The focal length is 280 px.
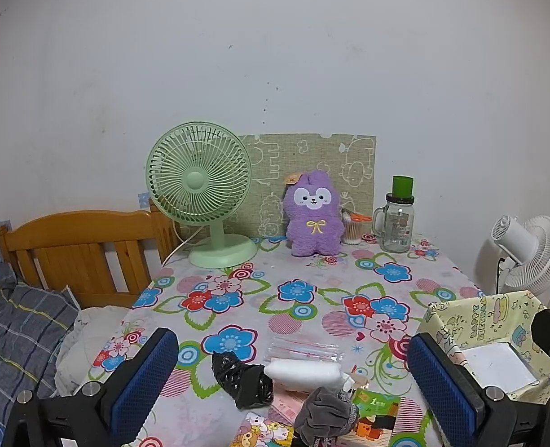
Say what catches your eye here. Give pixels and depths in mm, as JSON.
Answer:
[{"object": "cartoon packet", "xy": [261, 440], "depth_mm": 203}, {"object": "counter", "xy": [243, 292], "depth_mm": 513}, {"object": "green-and-orange packet", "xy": [373, 418], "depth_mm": 218}]

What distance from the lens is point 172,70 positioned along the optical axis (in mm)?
643

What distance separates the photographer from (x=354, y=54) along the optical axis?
2.044 ft

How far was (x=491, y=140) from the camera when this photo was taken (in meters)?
0.663

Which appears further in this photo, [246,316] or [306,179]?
[306,179]

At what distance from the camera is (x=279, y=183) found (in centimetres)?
74.4

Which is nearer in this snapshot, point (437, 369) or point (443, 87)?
point (437, 369)

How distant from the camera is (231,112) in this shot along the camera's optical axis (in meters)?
0.685

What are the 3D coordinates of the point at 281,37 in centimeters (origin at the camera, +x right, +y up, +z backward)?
(1.0, 49.7, -61.5)

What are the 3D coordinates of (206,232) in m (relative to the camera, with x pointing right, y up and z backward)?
(-0.200, -0.025, -0.790)

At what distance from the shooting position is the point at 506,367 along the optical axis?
24.1 cm

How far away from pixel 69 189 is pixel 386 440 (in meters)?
1.035

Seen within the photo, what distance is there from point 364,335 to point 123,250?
737mm

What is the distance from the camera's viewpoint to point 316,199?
0.659m

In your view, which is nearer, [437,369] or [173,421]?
[437,369]

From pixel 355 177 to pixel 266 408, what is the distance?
0.621 meters

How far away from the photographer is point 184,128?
486 millimetres

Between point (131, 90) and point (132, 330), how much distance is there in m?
0.648
